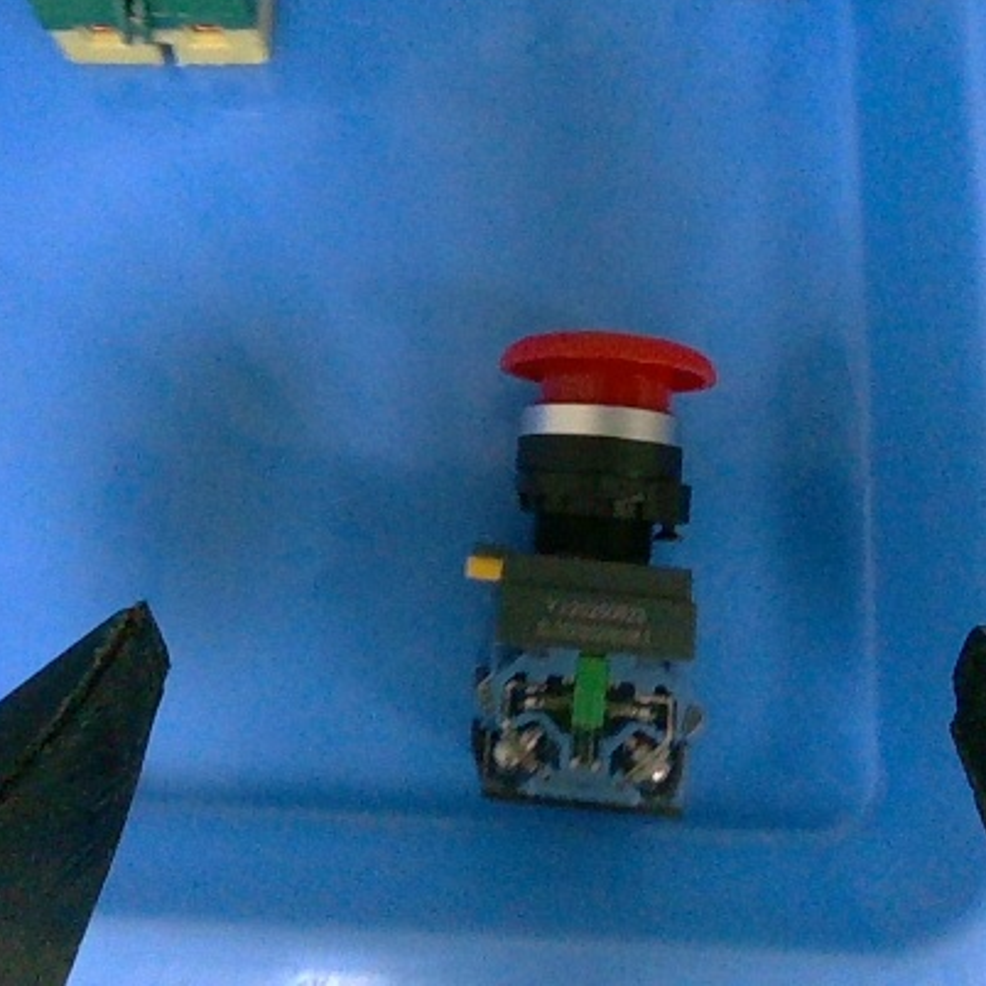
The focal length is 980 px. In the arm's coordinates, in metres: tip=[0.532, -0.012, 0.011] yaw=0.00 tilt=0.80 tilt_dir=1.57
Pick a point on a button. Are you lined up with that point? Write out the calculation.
Button: pixel (592, 548)
Where the gripper would land if it went straight down: (505, 641)
Offset right in the image ≈ 0.013 m
Offset up in the image ≈ 0.015 m
Image right, in the arm's axes = (cos(yaw), sin(yaw)) = (cos(0.00), sin(0.00)) = (1.000, 0.000)
Image up, in the arm's axes = (-sin(yaw), cos(yaw)) = (0.000, 1.000)
Move = offset right × image right + offset up × image up = 0.013 × (1.000, 0.000) + 0.015 × (0.000, 1.000) = (0.013, 0.015) m
New position = tip + move = (0.532, -0.012) + (0.013, 0.015) = (0.545, 0.003) m
Distance to move = √(0.013² + 0.015²) = 0.01985 m
Lined up (within 0.02 m)? 0.01985 < 0.02, so yes
